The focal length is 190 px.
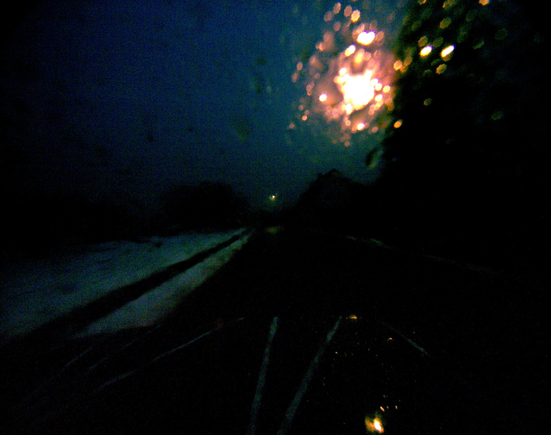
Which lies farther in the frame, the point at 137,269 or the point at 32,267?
the point at 32,267

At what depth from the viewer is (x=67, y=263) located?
10986mm

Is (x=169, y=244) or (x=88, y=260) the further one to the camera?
(x=169, y=244)

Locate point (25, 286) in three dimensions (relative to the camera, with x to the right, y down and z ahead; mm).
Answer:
(-7594, 2021, 5848)

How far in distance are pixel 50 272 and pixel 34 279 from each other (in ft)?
4.52

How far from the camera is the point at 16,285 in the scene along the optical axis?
6.27 m

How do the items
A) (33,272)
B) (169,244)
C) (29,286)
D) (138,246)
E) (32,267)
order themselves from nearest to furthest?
(29,286)
(33,272)
(32,267)
(169,244)
(138,246)

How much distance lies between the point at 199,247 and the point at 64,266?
6.23 metres

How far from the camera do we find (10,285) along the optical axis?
6348mm

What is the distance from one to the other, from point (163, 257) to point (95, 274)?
208cm

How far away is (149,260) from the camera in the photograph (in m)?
7.55

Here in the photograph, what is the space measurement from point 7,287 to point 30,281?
684mm

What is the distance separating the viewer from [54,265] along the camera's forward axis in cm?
1047

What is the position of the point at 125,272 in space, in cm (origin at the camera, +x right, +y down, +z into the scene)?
(-449, 157, 574)

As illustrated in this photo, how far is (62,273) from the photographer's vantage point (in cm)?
744

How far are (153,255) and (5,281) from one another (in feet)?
15.4

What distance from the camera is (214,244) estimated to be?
1133 cm

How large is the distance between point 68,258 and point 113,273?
1176 cm

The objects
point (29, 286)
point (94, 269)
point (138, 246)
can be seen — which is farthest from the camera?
point (138, 246)

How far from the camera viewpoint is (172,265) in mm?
6405

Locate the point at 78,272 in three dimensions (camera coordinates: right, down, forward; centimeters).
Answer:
(-733, 196, 715)

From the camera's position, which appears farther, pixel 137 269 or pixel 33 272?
pixel 33 272

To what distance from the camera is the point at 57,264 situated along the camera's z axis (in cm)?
1080
